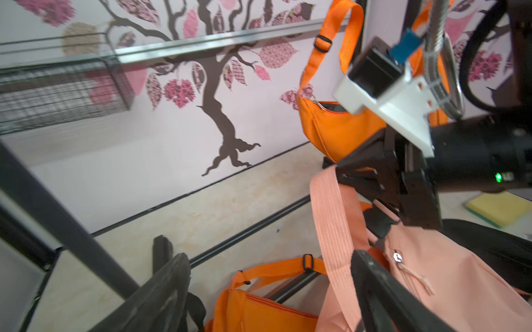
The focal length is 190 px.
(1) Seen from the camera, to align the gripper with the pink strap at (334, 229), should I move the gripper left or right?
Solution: Right.
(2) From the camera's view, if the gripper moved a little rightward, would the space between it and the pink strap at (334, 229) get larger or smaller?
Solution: Smaller.
